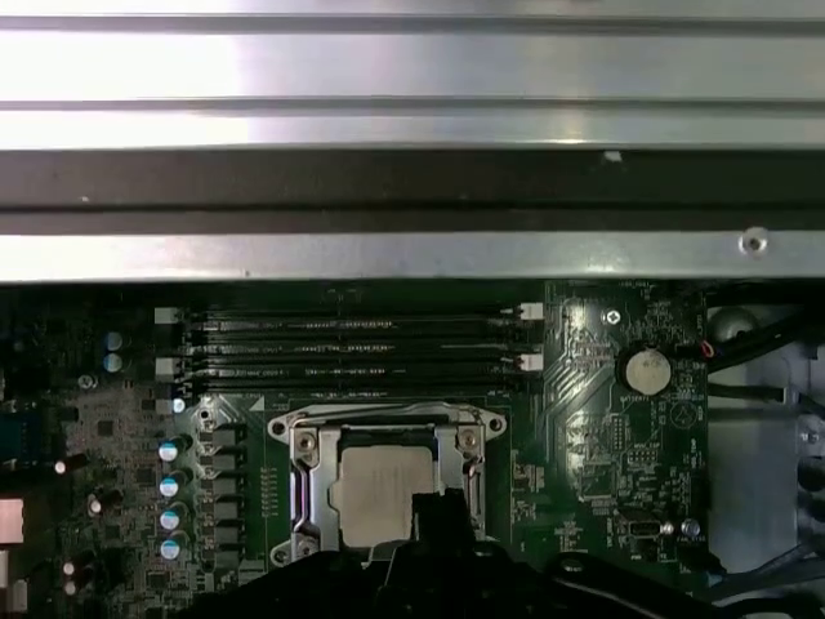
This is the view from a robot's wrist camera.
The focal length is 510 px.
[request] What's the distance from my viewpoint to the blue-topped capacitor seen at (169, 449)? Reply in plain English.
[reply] Close to 21.1cm.
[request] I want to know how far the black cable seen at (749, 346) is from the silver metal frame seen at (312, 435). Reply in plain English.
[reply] They're about 20.2cm apart.
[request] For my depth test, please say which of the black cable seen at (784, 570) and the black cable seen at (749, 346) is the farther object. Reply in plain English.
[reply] My answer is the black cable seen at (749, 346).
